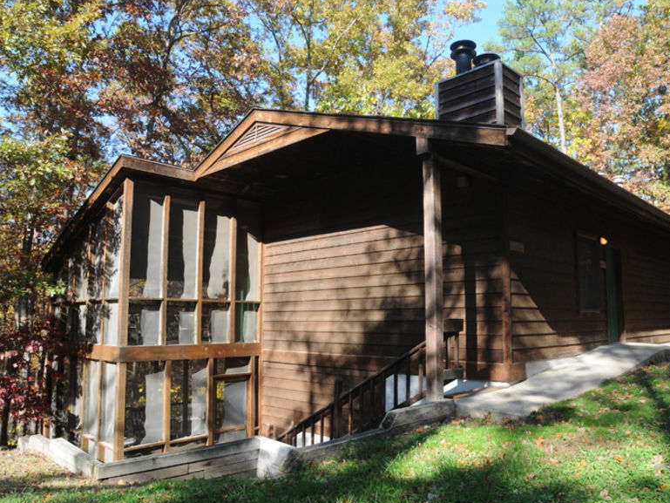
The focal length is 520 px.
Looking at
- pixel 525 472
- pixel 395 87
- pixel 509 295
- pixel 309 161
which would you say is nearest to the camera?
pixel 525 472

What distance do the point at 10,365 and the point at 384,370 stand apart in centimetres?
824

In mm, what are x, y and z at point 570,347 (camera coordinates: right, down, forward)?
(3962, 1613, 8464)

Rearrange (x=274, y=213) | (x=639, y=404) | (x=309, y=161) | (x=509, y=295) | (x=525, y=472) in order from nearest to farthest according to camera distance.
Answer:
(x=525, y=472), (x=639, y=404), (x=509, y=295), (x=309, y=161), (x=274, y=213)

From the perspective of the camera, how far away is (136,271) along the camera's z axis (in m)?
8.33

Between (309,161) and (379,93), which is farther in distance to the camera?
(379,93)

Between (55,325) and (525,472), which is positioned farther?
(55,325)

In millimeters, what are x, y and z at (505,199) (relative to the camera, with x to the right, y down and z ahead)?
(2356, -720, 7010)

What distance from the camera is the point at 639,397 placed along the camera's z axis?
5.92 metres

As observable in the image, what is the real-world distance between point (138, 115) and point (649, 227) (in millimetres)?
13166

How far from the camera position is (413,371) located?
24.0ft

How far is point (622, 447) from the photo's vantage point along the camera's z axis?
167 inches

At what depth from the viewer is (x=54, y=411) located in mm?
10360

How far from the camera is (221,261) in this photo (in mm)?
9404

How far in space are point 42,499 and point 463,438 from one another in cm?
402

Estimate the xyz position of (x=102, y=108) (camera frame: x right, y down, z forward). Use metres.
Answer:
(-5.82, -3.58, 13.42)

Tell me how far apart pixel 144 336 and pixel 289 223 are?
318 centimetres

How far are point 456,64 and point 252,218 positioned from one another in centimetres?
473

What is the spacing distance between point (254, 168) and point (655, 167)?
22939 millimetres

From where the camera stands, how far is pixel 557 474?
3858mm

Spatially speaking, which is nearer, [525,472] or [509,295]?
[525,472]

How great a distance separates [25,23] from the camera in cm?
938

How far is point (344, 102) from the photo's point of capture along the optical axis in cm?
1865
